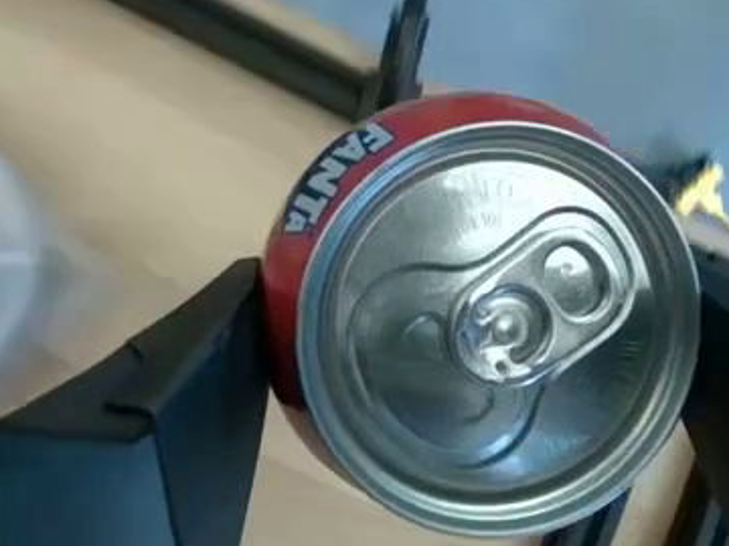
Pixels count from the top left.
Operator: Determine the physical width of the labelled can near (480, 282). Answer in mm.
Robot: 60 mm
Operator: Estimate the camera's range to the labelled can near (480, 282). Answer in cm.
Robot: 8.6 cm
